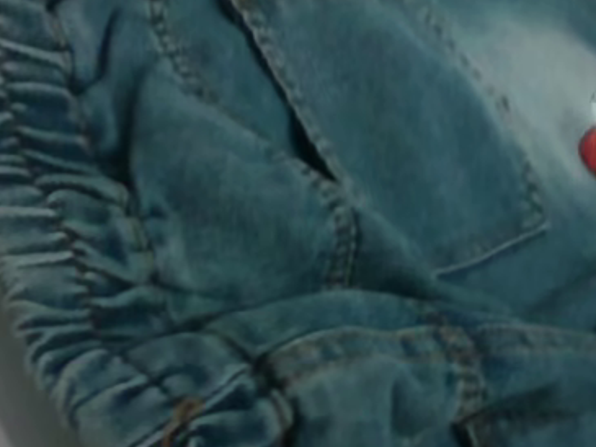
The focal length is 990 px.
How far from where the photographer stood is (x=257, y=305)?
0.274 metres

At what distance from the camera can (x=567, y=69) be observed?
489 mm

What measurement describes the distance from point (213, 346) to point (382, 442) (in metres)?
0.055

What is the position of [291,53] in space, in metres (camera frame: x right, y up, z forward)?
(-0.002, 0.058, 0.344)

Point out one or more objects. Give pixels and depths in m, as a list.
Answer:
- waistband [113, 369]: 0.232 m

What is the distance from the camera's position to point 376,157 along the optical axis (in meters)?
0.351

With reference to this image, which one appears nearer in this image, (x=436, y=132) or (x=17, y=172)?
(x=17, y=172)

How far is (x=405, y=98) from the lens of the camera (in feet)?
1.218

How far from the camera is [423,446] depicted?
0.990 ft

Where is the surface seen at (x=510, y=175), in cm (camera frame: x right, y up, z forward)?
(8.3, 1.9, 40.0)

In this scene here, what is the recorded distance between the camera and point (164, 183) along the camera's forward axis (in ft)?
0.896

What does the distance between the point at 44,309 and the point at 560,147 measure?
285 mm

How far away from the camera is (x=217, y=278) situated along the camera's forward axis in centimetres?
27.1

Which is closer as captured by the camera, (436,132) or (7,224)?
(7,224)

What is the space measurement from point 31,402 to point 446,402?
4.70 inches

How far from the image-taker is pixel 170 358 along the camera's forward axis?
9.47 inches

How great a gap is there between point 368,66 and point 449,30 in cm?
7.3

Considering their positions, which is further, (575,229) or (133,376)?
(575,229)
